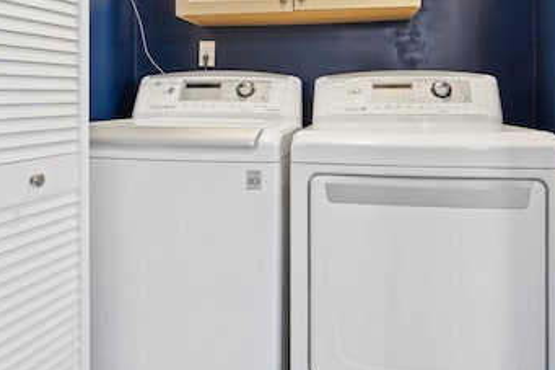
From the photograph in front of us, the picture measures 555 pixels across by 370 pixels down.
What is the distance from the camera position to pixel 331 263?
1594 mm

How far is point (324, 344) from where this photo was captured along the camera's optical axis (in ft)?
5.31

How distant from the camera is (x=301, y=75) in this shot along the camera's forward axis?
2467 millimetres

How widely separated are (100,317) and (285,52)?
134 cm

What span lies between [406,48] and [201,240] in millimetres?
1277

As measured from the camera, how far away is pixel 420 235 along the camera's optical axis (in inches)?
59.6

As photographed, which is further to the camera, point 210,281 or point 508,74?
point 508,74

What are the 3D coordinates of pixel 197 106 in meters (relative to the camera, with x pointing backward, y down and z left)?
(-2.18, -0.30, 0.30)

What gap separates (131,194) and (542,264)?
3.65ft

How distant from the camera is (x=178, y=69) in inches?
101

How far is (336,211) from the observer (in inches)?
62.1

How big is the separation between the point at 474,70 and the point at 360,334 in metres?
1.28

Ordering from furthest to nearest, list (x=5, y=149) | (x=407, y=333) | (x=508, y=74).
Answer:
(x=508, y=74), (x=407, y=333), (x=5, y=149)

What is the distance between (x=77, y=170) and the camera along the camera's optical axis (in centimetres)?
153

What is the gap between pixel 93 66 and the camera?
2139mm

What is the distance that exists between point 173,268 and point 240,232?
0.74 ft

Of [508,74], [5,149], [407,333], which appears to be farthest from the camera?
[508,74]

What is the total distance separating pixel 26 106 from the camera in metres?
1.31

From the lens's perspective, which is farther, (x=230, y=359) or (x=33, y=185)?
(x=230, y=359)

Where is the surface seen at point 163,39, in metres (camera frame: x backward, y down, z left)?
(-2.55, -0.64, 0.51)

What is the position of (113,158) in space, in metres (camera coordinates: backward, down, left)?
(-1.67, -0.08, 0.47)

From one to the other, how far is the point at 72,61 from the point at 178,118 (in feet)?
2.28

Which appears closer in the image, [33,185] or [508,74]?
[33,185]
